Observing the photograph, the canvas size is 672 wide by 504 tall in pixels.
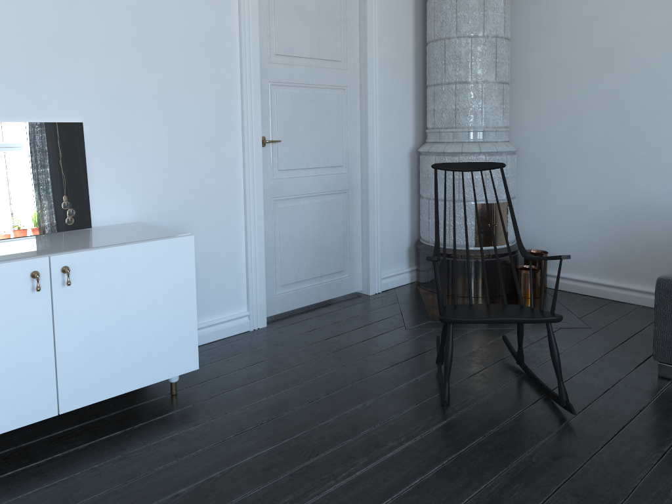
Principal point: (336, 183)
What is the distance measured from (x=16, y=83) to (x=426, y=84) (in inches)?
115

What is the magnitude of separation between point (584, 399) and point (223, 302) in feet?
6.34

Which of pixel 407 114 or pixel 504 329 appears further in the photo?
pixel 407 114

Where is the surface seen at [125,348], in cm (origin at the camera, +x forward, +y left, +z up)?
(236, 86, -67)

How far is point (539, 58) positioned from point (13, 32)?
3378mm

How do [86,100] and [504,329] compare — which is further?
[504,329]

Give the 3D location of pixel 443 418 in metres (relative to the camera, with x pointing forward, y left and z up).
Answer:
(2.37, -0.44, -0.96)

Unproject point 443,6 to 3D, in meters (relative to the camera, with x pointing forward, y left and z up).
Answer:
(4.06, -0.76, 1.24)

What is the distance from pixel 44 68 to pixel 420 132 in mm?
2736

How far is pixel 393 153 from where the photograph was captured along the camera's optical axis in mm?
4301

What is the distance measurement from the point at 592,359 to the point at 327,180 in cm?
192

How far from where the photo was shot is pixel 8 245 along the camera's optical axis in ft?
21.9

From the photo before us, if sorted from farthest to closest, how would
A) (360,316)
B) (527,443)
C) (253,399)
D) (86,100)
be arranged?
1. (360,316)
2. (86,100)
3. (253,399)
4. (527,443)

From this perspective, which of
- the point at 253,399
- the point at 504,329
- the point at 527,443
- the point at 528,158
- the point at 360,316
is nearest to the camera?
the point at 527,443

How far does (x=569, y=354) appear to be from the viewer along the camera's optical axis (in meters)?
3.01

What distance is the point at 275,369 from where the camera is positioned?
288 cm

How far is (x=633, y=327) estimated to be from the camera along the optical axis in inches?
135

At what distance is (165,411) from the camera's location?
2463mm

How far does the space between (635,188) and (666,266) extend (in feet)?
1.74

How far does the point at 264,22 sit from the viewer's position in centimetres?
350

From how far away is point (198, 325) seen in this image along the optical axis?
321cm

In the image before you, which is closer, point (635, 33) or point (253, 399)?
point (253, 399)

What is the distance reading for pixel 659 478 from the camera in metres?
1.93
